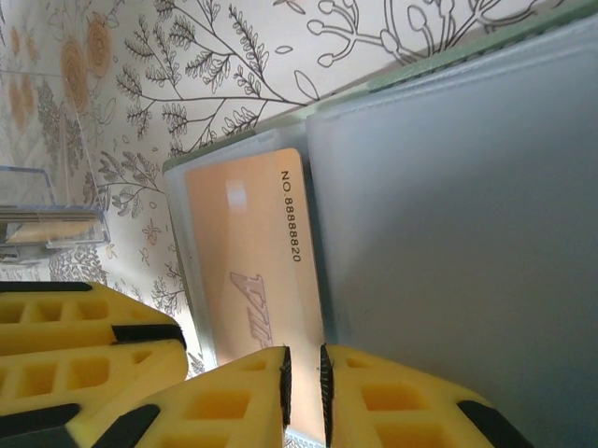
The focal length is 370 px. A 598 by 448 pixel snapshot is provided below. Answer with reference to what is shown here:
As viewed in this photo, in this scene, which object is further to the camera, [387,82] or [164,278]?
[164,278]

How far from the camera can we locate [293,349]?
4.24 inches

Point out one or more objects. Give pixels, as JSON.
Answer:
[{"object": "clear case", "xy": [47, 219]}]

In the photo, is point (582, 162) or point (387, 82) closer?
point (582, 162)

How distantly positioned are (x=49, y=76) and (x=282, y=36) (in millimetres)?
212

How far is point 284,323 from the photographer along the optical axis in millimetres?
108

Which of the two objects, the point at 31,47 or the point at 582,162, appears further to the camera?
the point at 31,47

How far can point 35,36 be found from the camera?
0.240 metres

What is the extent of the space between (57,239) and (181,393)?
0.602 feet

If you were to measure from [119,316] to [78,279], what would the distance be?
0.196 m

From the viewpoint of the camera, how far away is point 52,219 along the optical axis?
0.200m

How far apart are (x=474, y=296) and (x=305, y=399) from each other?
0.199ft

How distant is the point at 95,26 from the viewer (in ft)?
0.583

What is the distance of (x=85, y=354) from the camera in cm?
10.6

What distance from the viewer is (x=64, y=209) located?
205mm

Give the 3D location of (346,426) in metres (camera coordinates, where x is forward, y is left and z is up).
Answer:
(0.059, -0.007, -0.033)

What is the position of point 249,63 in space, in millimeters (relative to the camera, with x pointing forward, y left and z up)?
(112, 16, 50)

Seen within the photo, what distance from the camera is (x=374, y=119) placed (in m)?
0.082
